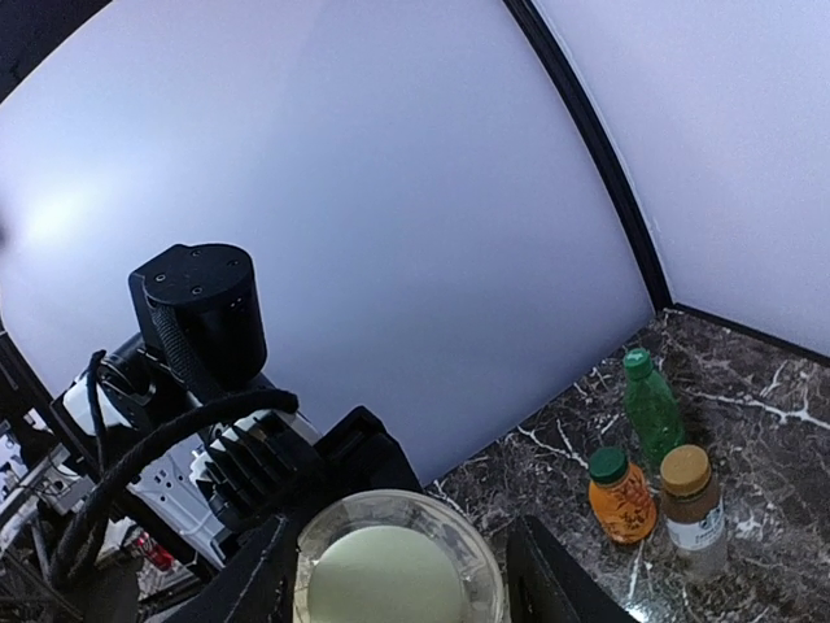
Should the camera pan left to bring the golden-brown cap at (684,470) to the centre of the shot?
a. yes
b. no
b. no
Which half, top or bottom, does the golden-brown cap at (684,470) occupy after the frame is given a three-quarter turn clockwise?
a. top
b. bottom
a. top
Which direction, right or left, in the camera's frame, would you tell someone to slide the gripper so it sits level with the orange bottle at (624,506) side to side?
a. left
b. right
b. right
